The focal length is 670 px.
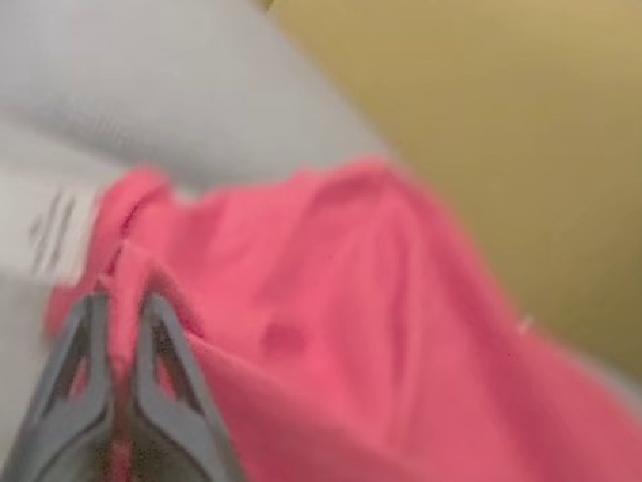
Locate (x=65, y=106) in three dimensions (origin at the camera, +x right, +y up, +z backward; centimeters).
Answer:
(-20.3, 11.1, -51.5)

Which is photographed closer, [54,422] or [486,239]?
[54,422]

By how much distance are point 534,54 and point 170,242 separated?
84.8cm

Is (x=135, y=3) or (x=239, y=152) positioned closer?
(x=239, y=152)

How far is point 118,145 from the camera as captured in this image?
52.1cm

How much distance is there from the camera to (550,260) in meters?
0.839

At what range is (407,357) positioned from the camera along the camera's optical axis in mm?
260

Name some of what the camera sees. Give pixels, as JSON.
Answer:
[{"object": "garment", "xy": [402, 451]}, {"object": "white label", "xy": [25, 221]}]

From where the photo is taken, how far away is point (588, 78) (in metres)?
0.897

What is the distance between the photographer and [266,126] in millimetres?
666

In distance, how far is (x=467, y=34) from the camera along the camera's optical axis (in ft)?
3.541

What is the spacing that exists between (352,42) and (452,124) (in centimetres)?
36.5

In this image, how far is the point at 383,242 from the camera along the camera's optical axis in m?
0.298

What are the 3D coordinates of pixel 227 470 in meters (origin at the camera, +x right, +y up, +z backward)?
(-0.010, -0.025, -0.073)

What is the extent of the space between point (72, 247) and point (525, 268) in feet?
2.466

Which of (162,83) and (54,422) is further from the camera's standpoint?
(162,83)

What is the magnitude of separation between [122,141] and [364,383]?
0.355m

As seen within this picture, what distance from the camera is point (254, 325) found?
22.2 cm
